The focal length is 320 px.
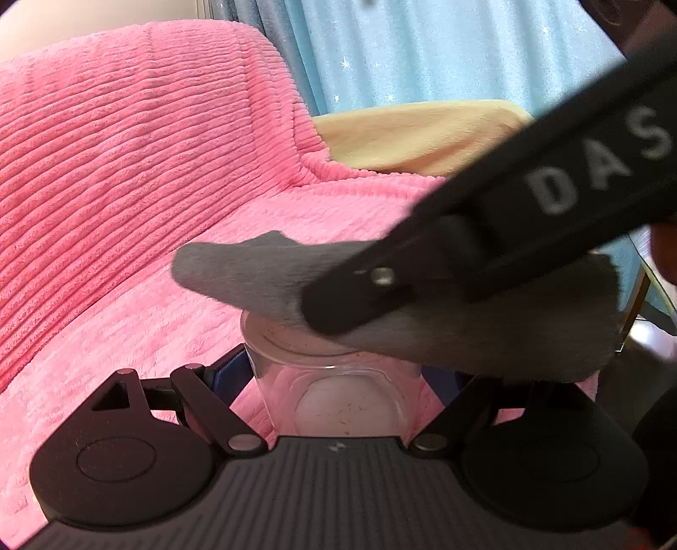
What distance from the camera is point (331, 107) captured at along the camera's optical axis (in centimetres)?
71.2

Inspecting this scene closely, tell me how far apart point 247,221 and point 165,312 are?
0.827 ft

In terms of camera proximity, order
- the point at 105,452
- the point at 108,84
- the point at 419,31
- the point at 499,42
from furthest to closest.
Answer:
the point at 419,31 → the point at 499,42 → the point at 108,84 → the point at 105,452

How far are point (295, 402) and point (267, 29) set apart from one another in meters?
0.901

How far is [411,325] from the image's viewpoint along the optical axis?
0.288 ft

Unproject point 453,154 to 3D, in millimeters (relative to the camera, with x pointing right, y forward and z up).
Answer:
(212, 554, 238)

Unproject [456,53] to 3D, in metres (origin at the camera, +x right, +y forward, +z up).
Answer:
(0.259, 0.559, 0.516)

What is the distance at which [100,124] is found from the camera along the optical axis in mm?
314

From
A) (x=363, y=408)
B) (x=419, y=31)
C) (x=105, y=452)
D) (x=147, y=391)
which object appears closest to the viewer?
(x=105, y=452)

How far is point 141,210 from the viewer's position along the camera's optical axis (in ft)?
1.311

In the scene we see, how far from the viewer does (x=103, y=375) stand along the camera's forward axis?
232 millimetres

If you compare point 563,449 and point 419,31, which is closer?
point 563,449

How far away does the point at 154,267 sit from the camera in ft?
1.378

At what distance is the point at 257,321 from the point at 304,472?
8.1 centimetres

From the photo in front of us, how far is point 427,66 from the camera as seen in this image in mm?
606

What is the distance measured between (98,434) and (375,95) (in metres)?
0.780

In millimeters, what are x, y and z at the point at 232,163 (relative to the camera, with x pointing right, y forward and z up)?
(-216, 555, 221)

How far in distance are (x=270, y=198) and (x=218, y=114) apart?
0.674 feet

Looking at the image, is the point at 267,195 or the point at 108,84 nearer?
the point at 108,84

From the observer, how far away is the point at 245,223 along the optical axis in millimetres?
521

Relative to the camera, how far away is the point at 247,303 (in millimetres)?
128

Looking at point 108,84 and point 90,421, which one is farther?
point 108,84

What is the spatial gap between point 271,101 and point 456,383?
673mm
